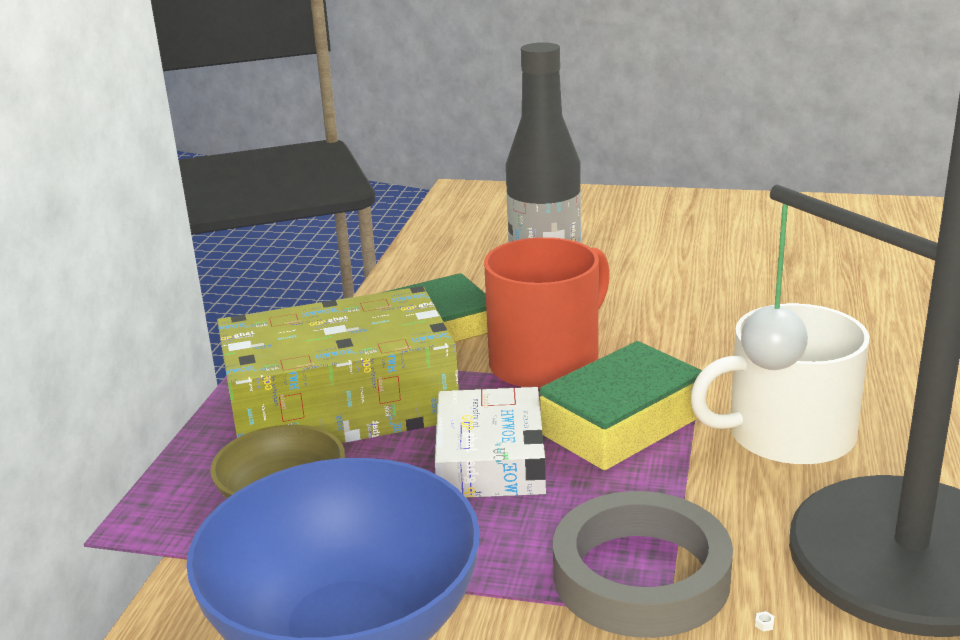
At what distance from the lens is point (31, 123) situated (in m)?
1.09

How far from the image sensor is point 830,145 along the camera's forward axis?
3.04m

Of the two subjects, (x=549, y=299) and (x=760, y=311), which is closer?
(x=760, y=311)

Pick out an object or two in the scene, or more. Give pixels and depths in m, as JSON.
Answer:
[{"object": "sponge", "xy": [618, 404], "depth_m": 0.776}]

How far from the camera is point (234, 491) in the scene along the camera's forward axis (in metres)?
0.76

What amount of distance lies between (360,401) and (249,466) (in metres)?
0.09

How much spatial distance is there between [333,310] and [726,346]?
315 millimetres

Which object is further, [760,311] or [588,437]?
[588,437]

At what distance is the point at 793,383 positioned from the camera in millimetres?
750

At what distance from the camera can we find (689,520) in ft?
2.25

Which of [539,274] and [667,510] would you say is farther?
[539,274]

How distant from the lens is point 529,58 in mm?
873

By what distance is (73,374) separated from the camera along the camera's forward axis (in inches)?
46.85

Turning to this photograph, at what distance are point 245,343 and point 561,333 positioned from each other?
0.23 metres

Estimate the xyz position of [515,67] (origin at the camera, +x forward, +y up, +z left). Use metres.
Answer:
(3.395, 0.742, -0.104)

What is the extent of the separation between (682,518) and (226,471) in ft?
0.99

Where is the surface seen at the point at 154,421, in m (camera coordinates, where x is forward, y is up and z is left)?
(1.363, -0.120, 0.384)

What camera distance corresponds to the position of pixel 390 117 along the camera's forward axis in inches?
145.29
